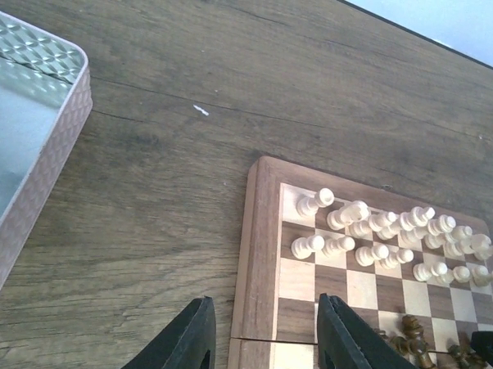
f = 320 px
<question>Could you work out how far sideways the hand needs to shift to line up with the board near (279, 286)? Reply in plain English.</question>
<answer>Roughly 0.4 inches to the right.</answer>
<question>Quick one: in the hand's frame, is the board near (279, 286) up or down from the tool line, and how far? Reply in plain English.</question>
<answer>It's 3.4 inches down.</answer>
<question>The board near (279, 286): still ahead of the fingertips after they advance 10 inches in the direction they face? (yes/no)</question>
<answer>no</answer>
